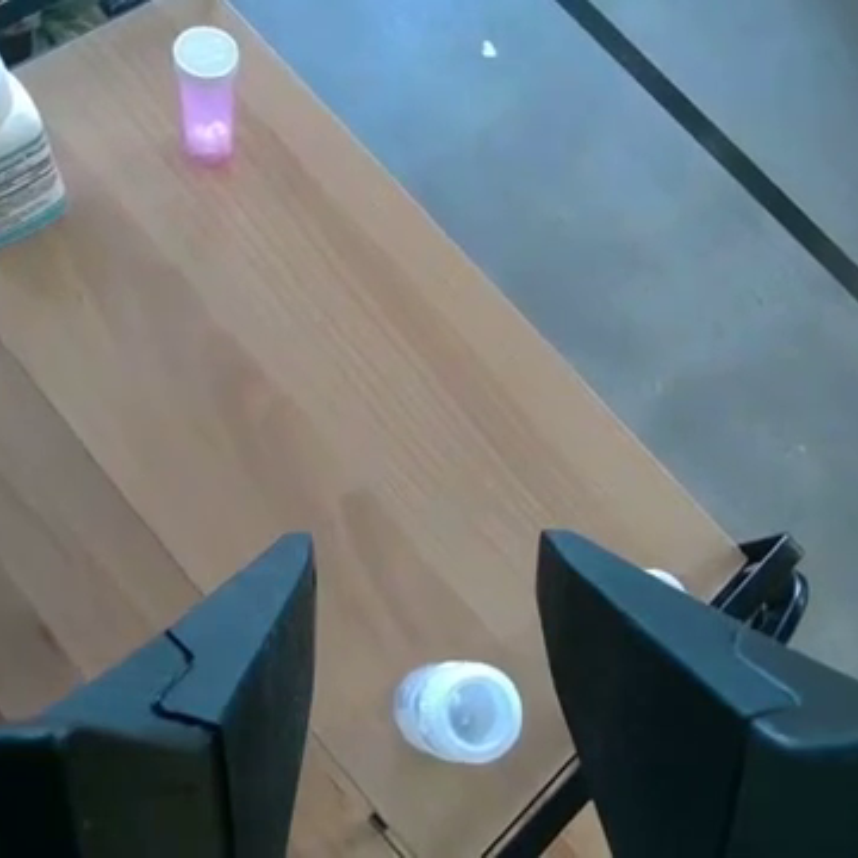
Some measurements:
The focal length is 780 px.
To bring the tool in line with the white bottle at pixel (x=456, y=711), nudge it right.
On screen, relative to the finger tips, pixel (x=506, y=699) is lower.
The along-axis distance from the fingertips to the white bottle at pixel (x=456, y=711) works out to 10.5 cm.
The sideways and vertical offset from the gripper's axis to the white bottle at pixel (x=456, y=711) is 1.9 cm right and 11.5 cm down.
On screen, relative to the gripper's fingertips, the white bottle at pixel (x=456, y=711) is lower.
